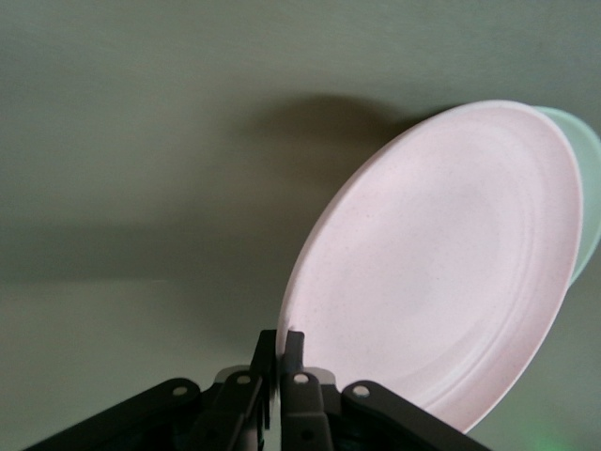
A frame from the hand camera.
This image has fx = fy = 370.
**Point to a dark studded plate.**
Dark studded plate not visible.

